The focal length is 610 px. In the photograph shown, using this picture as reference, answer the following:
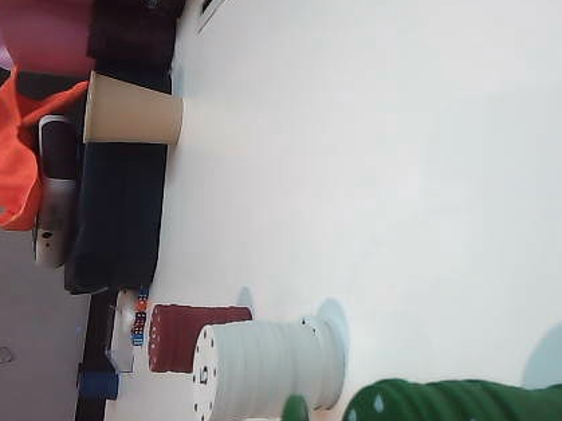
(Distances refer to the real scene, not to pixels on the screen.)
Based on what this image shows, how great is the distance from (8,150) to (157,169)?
17.3cm

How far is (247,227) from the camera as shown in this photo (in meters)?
0.41

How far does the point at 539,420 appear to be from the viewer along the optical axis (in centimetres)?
11.5

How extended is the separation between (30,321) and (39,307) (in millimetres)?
48

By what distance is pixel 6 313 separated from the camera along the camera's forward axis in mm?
2002

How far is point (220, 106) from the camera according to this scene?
0.53 metres

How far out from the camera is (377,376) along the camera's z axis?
9.12 inches

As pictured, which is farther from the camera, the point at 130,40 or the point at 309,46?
the point at 130,40

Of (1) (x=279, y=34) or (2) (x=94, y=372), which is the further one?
(2) (x=94, y=372)

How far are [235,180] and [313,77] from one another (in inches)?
5.80

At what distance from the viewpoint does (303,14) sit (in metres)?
0.35

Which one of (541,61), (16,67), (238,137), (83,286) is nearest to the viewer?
(541,61)

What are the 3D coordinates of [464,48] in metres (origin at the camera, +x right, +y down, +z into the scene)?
(0.061, -0.054, 0.198)

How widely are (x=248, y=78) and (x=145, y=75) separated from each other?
352 millimetres

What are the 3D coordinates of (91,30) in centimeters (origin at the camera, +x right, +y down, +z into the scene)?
(-21.7, -20.8, 73.1)

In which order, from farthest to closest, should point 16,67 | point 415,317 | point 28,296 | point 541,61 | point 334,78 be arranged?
point 28,296 > point 16,67 > point 334,78 > point 415,317 > point 541,61

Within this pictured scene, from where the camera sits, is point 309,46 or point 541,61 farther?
point 309,46

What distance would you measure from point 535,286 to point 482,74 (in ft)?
0.23

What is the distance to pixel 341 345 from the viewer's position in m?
0.26

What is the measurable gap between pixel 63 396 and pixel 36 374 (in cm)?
10.8

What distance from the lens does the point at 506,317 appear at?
0.546ft

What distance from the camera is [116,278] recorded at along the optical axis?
70.9 cm

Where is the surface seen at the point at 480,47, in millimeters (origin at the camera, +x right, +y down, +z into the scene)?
(63, -52, 189)
